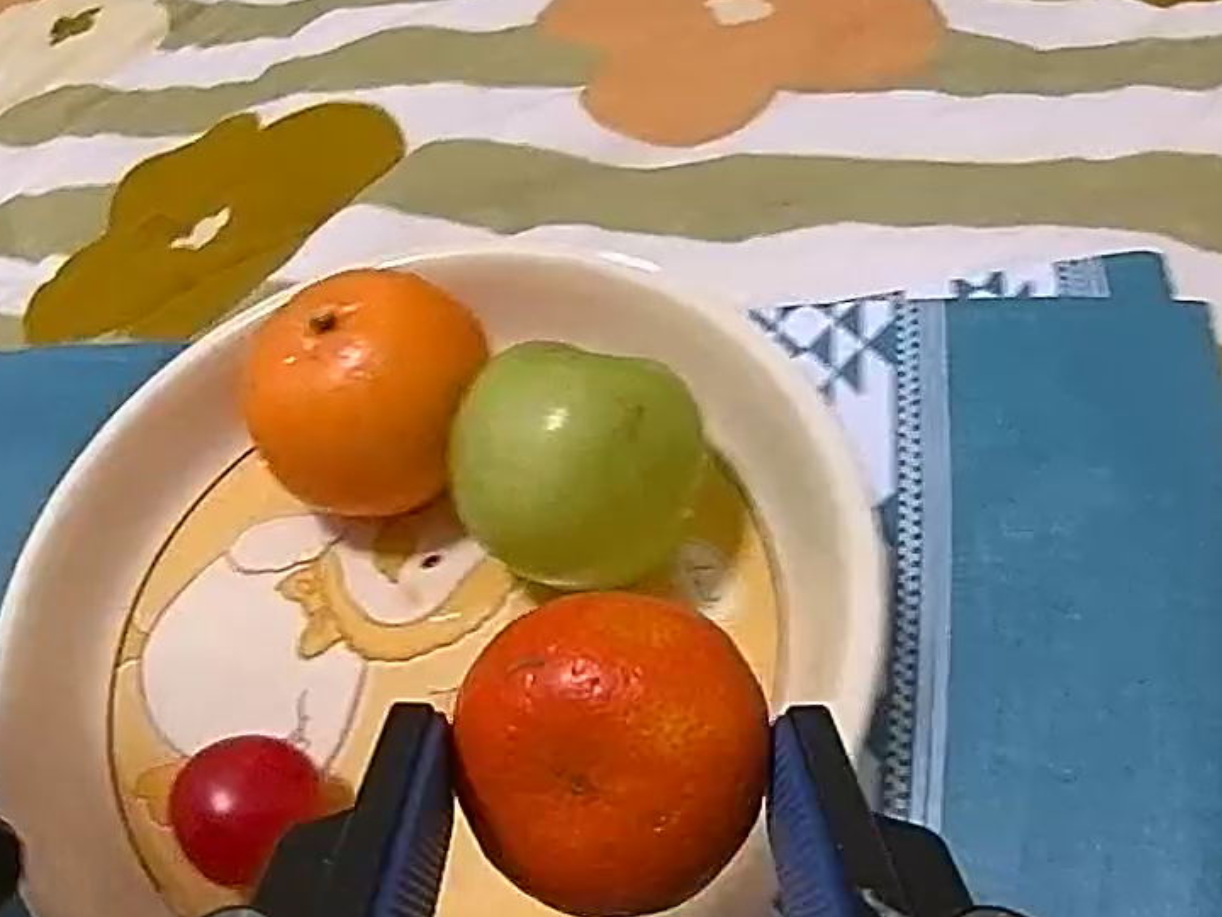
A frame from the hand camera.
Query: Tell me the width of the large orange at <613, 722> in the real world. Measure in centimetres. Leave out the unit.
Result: 3.4
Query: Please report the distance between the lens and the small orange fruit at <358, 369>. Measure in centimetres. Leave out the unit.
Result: 22.0
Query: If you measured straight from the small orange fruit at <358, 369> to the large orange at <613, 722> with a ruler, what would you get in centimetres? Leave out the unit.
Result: 13.3
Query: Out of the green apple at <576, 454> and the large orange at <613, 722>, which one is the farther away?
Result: green apple
